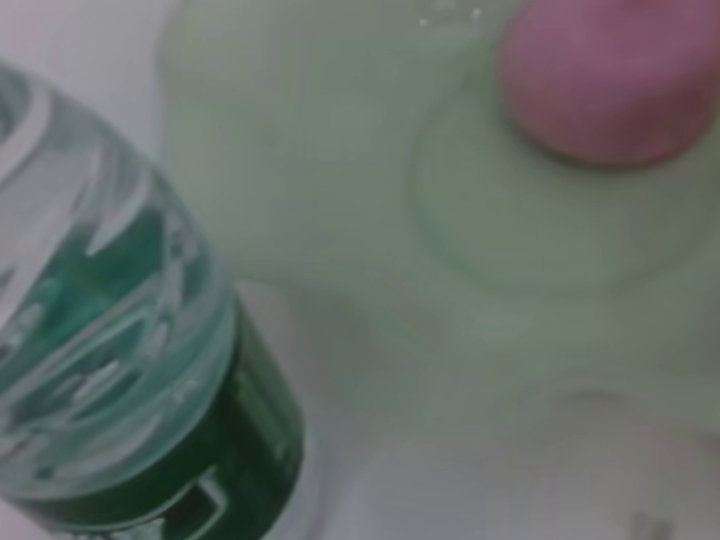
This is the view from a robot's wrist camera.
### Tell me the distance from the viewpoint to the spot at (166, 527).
19.4 cm, roughly.

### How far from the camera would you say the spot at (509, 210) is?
It's roughly 28.1 cm from the lens.

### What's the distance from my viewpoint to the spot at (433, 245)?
The camera is 28.0 cm from the spot at (433, 245).

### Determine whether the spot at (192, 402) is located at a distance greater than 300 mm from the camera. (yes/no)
no

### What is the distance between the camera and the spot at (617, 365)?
The camera is 25.3 cm from the spot at (617, 365).

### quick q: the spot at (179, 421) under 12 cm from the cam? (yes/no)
no

